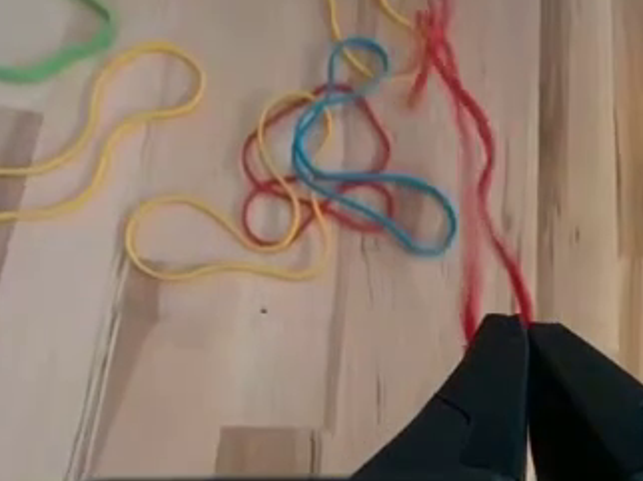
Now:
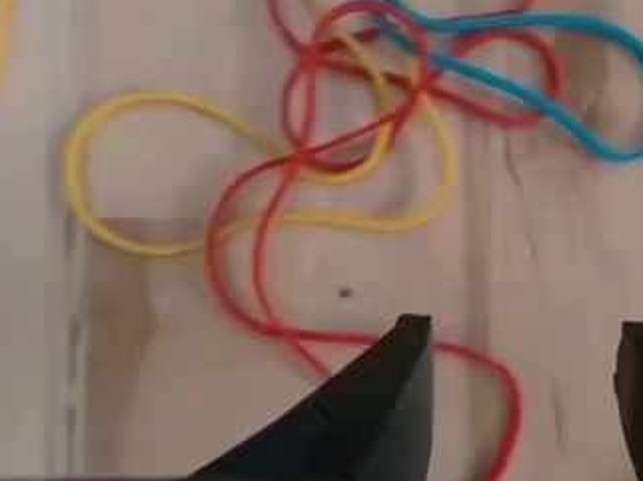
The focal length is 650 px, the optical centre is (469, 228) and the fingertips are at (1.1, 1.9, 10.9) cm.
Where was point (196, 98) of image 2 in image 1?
[199, 202]
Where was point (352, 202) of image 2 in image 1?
[274, 262]
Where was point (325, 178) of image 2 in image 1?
[261, 248]
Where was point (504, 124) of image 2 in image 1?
[361, 230]
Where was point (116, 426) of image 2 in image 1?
[128, 370]
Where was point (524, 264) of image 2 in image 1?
[365, 306]
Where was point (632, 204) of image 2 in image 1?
[431, 280]
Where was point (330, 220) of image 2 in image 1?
[261, 270]
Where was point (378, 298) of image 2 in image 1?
[280, 316]
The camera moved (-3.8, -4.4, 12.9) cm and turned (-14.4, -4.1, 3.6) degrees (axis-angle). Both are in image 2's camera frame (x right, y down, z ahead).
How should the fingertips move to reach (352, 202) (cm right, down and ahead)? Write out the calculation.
Same point in image 1: (274, 262)
Lens distortion: small
Corrected for the turn = (274, 262) rotated by (14.4, 4.1, -3.6) degrees = (319, 109)
Parallax in y = 109 - 202 = -93 px
Pixels from centre = 109 - 228 = -119 px
Depth = (focal length * move down - pixels from centre * move ahead) / parallax = (650 * (-4.4) - (-119) * 12.9) / (-93) = (-2860 - (-1535.1)) / (-93) = -1324.9 / (-93) = 14.2 cm
Right of the camera = (x - centre x) * depth / focal length = (352 - 469) * 14.2 / 650 = -2.6 cm
Down from the camera = (y - centre y) * depth / focal length = (202 - 228) * 14.2 / 650 = -0.6 cm
Offset = (right, down, depth) - fingertips = (-2.6, -0.6, 14.2) - (1.1, 1.9, 10.9) = (-3.7, -2.5, 3.3) cm
Between the fingers? no
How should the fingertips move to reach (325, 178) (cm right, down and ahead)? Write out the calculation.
Same point in image 1: (261, 248)
Lens distortion: small
Corrected for the turn = (261, 248) rotated by (14.4, 4.1, -3.6) degrees = (304, 95)
Parallax in y = 95 - 178 = -83 px
Pixels from centre = 95 - 228 = -133 px
Depth = (focal length * move down - pixels from centre * move ahead) / parallax = (650 * (-4.4) - (-133) * 12.9) / (-83) = (-2860 - (-1715.7)) / (-83) = -1144.3 / (-83) = 13.8 cm
Right of the camera = (x - centre x) * depth / focal length = (325 - 469) * 13.8 / 650 = -3.1 cm
Down from the camera = (y - centre y) * depth / focal length = (178 - 228) * 13.8 / 650 = -1.1 cm
Offset = (right, down, depth) - fingertips = (-3.1, -1.1, 13.8) - (1.1, 1.9, 10.9) = (-4.2, -3.0, 2.9) cm
Between the fingers? no
